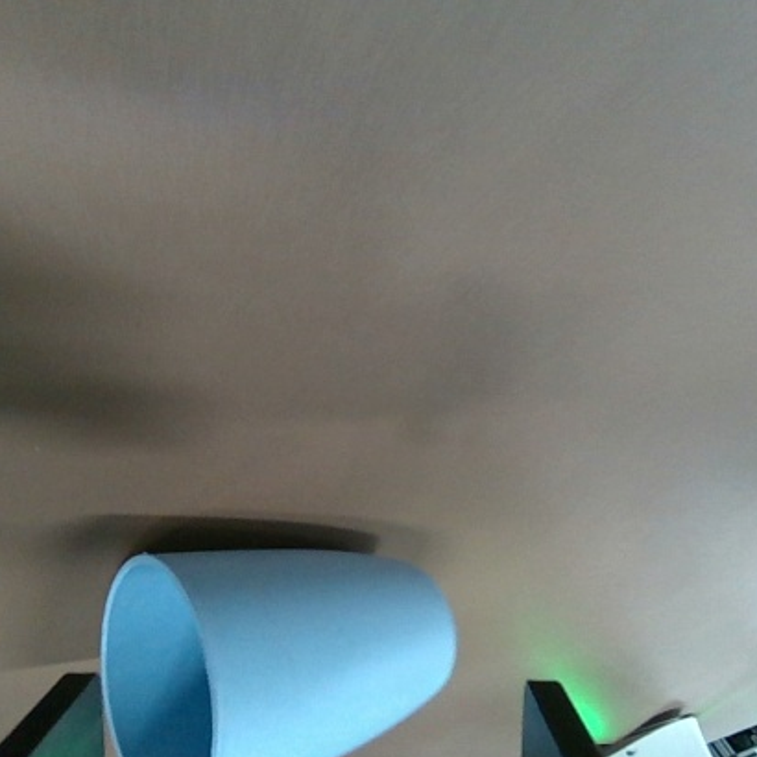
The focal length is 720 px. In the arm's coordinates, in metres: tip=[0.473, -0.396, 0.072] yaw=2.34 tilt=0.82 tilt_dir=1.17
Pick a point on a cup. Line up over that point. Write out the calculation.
Cup: at (270, 680)
Spot straight below the gripper: (217, 477)
Gap right in the image ≈ -0.005 m (measured parallel to the ground, though from here the point appears right of the landing spot)
Gap up in the image ≈ -0.013 m
Image right, in the arm's axes = (cos(yaw), sin(yaw)) = (cos(2.34), sin(2.34)) = (-0.696, 0.718)
Image up, in the arm's axes = (-sin(yaw), cos(yaw)) = (-0.718, -0.696)
Move = gap right × image right + gap up × image up = -0.005 × (-0.696, 0.718) + (-0.013) × (-0.718, -0.696) = (0.013, 0.005) m
Goal = tip + move = (0.473, -0.396) + (0.013, 0.005) = (0.486, -0.391) m
Length of the move = √(0.013² + 0.005²) = 0.014 m
Lined up before moving (within 0.02 m)? 0.014 < 0.02, so yes
